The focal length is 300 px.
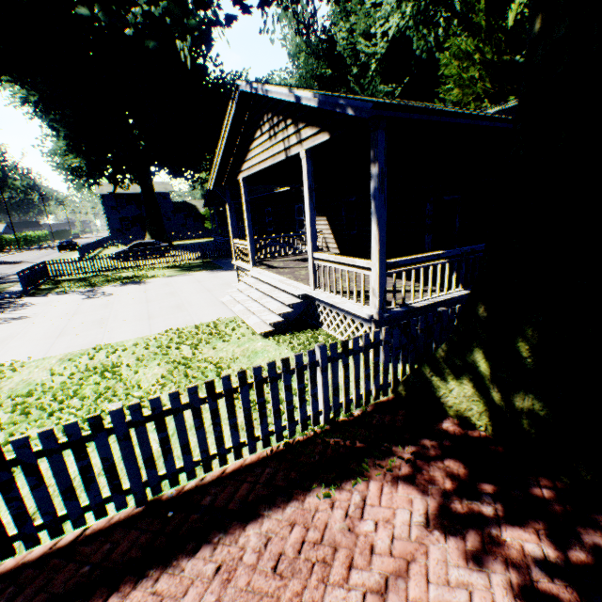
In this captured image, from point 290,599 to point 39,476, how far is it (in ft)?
8.47

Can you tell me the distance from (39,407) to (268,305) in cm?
533

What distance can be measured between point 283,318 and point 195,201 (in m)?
56.7

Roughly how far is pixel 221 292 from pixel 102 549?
10659 mm

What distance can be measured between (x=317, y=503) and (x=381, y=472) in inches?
34.4

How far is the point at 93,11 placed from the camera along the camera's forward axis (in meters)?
22.9

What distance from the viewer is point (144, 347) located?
781 cm

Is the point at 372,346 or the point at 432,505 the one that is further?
the point at 372,346

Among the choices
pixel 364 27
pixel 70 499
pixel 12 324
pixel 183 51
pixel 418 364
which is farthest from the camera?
pixel 364 27

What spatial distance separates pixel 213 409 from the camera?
3594 millimetres

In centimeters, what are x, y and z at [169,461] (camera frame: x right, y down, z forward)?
(-152, 185, 348)

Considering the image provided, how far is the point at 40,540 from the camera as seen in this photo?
3.03 meters

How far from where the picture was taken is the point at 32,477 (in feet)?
9.41

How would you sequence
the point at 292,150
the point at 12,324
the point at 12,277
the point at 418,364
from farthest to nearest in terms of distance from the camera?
1. the point at 12,277
2. the point at 12,324
3. the point at 292,150
4. the point at 418,364

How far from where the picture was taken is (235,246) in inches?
558

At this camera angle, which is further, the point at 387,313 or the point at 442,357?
the point at 387,313

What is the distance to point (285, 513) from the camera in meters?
3.24

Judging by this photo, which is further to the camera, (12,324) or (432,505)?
(12,324)

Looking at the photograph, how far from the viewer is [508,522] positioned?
299 cm

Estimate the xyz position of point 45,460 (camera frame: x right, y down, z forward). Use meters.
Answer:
(-3.60, 2.24, 4.24)

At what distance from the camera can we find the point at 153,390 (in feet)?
19.0

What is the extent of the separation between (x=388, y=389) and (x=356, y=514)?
7.61 ft

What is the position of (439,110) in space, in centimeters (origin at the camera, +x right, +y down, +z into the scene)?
(217, -298, 470)
